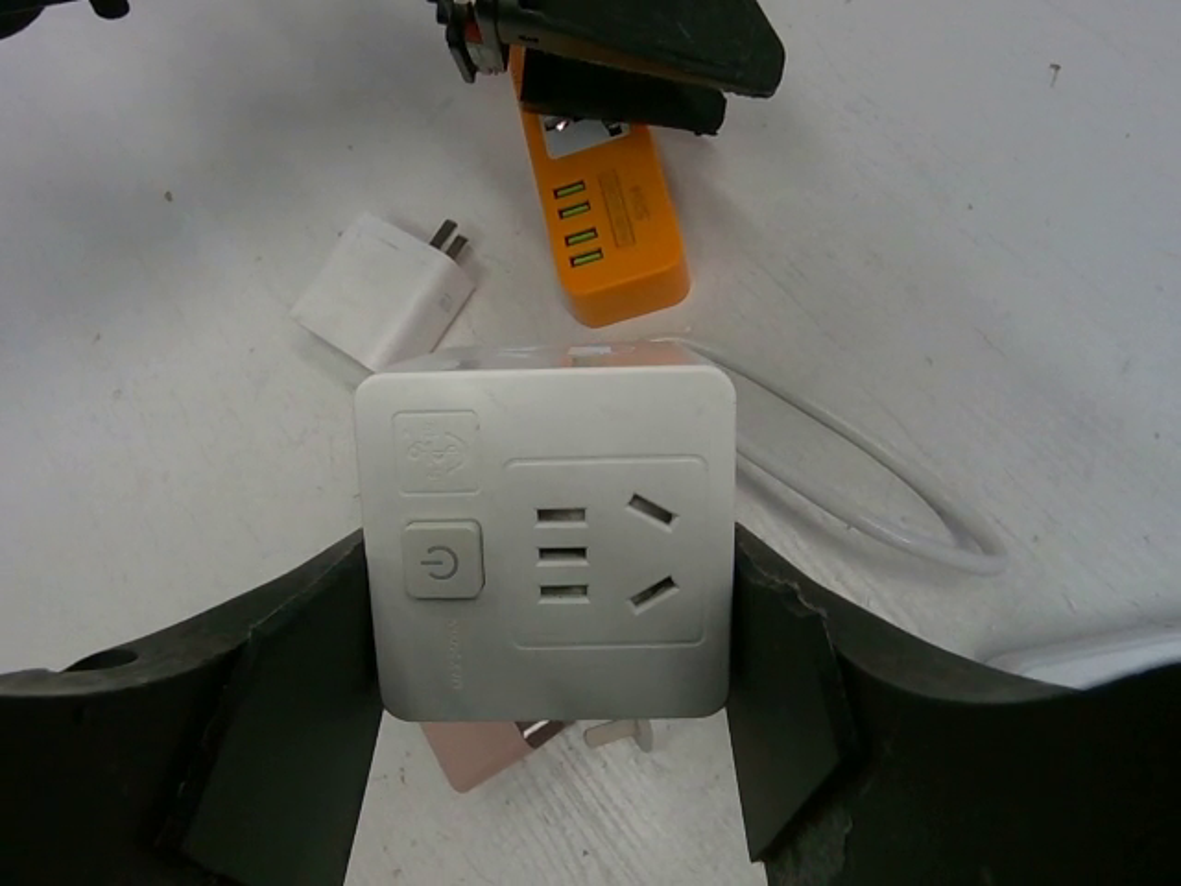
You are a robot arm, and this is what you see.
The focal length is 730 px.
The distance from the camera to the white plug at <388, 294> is 288 millimeters.
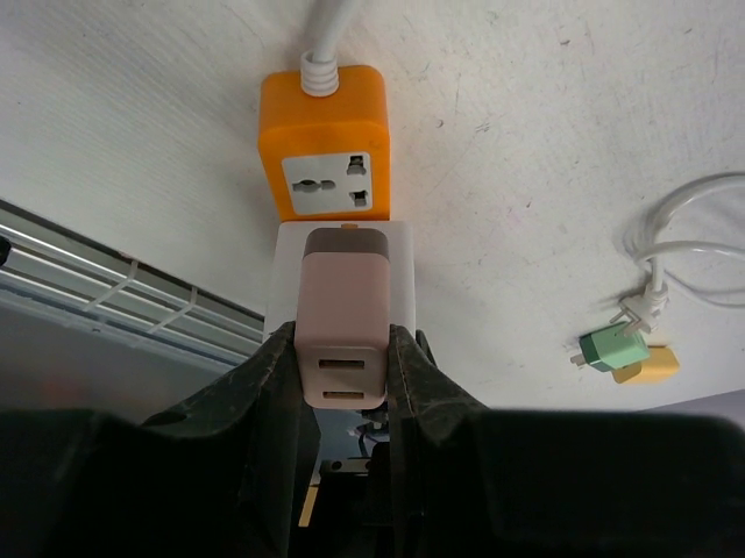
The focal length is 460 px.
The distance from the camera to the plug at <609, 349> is 394 millimeters.
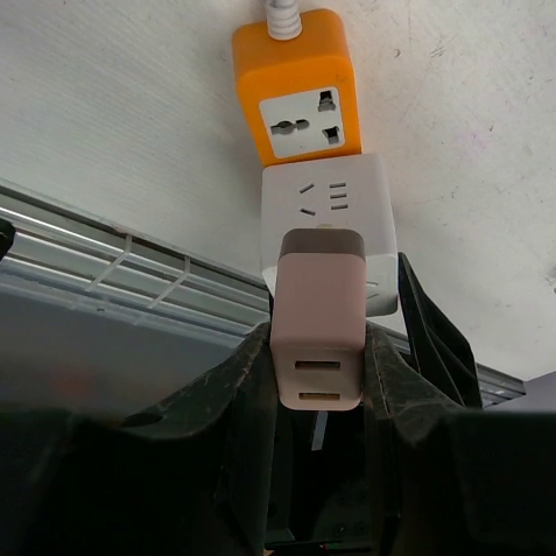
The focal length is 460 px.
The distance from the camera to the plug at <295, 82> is 182 millimeters.
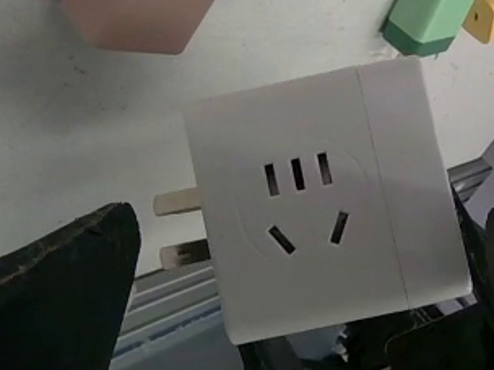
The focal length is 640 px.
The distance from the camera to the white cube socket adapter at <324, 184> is 150 millimeters.
